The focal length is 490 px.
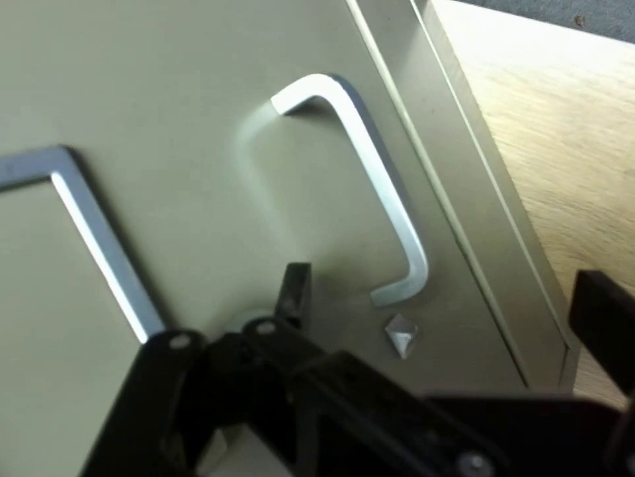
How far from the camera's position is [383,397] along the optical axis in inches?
3.36

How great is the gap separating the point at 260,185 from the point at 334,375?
99 millimetres

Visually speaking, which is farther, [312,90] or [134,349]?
[312,90]

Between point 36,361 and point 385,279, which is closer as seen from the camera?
point 36,361

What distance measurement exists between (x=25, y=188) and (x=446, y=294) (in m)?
0.197

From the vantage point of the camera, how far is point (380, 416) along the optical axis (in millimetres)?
80

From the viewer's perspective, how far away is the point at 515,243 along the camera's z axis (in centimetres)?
34.9

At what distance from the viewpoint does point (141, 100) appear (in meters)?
0.150

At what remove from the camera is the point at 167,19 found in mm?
168

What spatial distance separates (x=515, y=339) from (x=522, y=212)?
12.0 cm

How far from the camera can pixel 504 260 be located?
32.5 centimetres

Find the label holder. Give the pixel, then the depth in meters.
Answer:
(104, 244), 0.124 meters

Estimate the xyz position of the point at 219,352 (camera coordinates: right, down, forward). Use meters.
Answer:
(-0.023, 0.027, 0.115)

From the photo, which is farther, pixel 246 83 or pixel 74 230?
pixel 246 83

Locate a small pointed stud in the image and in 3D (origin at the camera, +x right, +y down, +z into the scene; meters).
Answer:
(403, 334), at (0.036, 0.041, 0.204)

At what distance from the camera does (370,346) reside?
0.637 ft

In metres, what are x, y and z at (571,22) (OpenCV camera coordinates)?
(0.593, -0.503, 1.106)

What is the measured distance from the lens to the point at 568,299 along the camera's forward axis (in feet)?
1.275

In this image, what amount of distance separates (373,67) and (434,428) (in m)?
0.236
